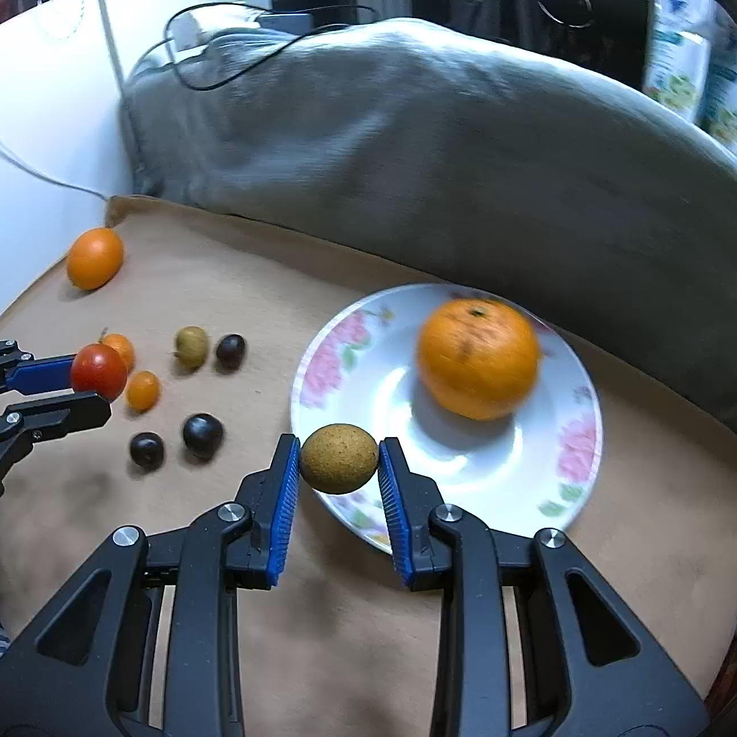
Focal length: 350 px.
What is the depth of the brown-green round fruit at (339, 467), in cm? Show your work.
Physical size ≈ 2.4 cm
Endpoints: (339, 423), (339, 494)
Size in the image = 494 - 423 = 71 px
Depth = focal length * physical size / size in the image = 350 * 2.4 / 71 = 11.8 cm
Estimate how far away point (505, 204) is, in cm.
17.4
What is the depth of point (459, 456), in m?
0.183
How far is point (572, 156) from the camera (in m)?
0.130
